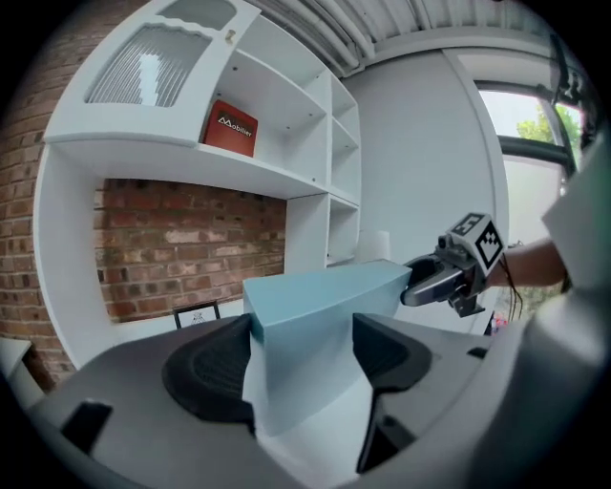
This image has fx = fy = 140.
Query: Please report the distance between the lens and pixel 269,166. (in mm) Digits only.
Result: 311
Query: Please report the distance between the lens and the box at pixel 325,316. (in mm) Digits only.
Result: 82
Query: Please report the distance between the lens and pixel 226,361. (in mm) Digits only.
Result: 53
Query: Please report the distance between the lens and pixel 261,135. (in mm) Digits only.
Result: 511
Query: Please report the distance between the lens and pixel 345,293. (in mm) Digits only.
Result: 98
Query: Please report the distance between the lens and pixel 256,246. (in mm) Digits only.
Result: 645
